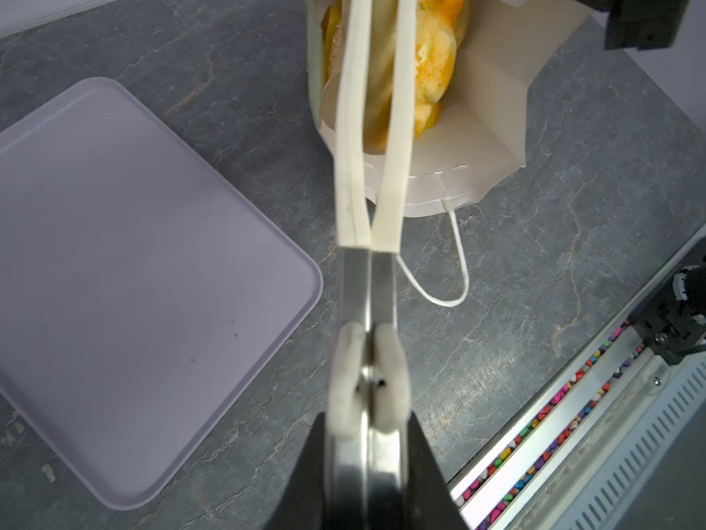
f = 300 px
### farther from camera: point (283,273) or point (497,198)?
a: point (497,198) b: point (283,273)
a

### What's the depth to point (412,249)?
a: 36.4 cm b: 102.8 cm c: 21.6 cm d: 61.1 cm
a

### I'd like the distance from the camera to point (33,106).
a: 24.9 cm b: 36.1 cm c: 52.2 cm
b

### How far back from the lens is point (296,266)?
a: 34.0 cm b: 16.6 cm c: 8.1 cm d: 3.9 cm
a

